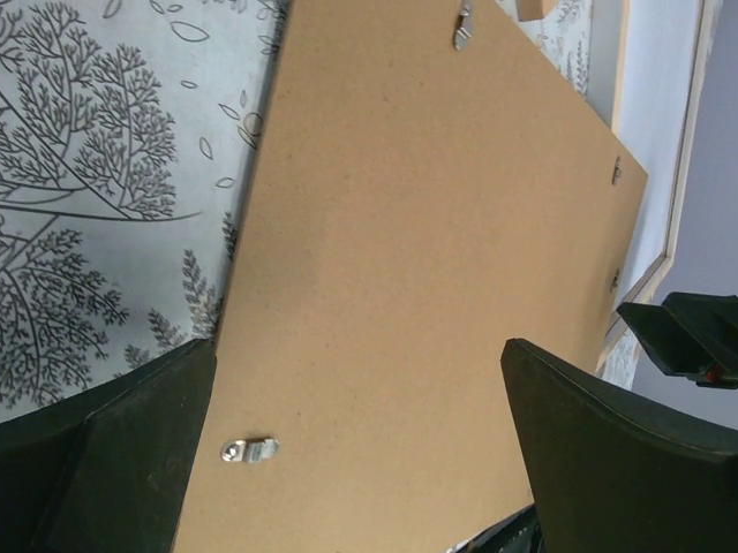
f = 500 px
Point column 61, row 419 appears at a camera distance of 3 in.
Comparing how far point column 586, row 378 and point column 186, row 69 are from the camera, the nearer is point column 586, row 378.
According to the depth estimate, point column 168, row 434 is 4 in from the camera.
